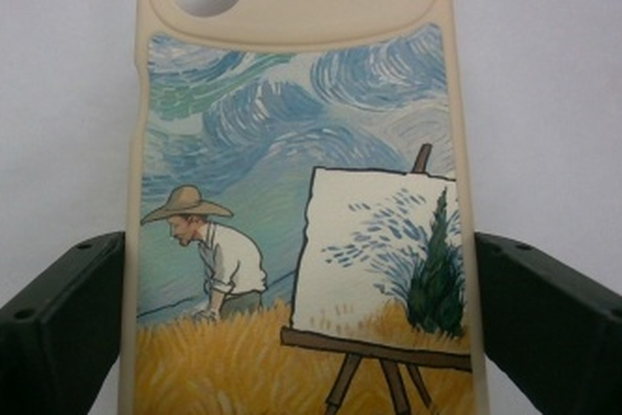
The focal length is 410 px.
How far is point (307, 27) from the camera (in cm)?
9.0
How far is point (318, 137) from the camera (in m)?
0.084
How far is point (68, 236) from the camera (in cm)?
12.3
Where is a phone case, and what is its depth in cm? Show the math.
Position in the image: (303, 344)
Edge pixels: (129, 224), (471, 224)
Apparent size = 471 - 129 = 342 px
Real size ≈ 7.0 cm
Distance from the camera = focal length · real size / apparent size = 410 · 7.0 / 342 = 8.4 cm
